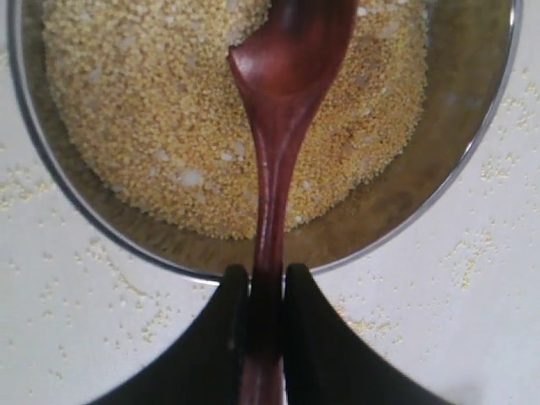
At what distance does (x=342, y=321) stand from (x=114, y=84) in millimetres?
84

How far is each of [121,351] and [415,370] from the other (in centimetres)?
21.1

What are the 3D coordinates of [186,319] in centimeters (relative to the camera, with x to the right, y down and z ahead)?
(-4.2, 7.0, 21.8)

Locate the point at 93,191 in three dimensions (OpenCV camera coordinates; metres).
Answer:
(-0.047, 0.002, 0.113)

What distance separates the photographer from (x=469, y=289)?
0.287 meters

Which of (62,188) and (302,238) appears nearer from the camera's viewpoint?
(62,188)

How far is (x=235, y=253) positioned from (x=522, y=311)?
0.921 feet

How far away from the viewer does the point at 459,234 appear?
25.8 centimetres

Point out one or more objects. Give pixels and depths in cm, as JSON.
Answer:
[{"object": "shiny metal bowl", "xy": [472, 143], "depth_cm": 13.8}, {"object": "dark reddish-brown wooden spoon", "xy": [287, 76], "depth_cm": 10.9}]

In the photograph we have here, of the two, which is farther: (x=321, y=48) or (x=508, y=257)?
(x=508, y=257)

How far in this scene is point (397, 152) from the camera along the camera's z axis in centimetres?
15.8

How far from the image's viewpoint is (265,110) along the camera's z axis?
0.109m

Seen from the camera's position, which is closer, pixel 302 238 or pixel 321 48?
pixel 321 48

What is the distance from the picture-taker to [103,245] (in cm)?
18.5

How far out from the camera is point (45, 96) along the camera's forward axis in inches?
4.01

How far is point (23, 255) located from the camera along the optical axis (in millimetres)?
175

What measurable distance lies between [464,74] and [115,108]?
0.112 meters

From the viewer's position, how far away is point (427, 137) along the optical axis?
0.152 m
